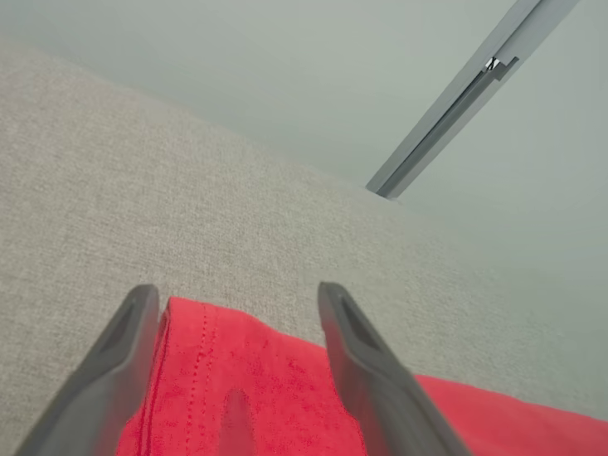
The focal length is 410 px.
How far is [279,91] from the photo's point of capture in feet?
1.942

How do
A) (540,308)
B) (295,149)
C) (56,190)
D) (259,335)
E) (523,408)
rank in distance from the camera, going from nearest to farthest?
(259,335) < (56,190) < (523,408) < (540,308) < (295,149)

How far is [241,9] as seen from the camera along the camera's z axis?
0.518 meters

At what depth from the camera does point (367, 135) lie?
663 mm

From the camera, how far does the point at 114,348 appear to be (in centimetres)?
7.7

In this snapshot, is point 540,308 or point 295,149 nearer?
point 540,308

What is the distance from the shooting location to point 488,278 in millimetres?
363

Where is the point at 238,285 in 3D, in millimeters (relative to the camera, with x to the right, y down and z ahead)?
(-31, 27, 191)

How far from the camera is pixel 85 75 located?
0.881ft

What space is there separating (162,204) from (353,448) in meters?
0.145

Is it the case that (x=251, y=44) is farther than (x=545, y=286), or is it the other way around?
(x=251, y=44)

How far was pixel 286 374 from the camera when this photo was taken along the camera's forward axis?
0.151 metres

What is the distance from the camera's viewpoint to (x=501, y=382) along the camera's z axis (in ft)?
0.816

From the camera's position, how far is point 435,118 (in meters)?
0.671

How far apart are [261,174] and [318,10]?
0.345 m

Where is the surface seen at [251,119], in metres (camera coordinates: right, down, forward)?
(-0.078, -0.160, 0.610)

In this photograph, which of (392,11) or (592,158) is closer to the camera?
(392,11)

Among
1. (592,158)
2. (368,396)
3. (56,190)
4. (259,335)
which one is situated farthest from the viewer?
(592,158)

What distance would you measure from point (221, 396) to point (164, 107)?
0.228 m

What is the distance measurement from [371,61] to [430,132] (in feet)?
0.550

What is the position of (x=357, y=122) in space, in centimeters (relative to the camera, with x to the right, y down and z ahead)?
(7.9, -15.9, 64.5)

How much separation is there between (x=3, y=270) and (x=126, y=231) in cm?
5.5

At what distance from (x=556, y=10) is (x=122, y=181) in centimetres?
63.9
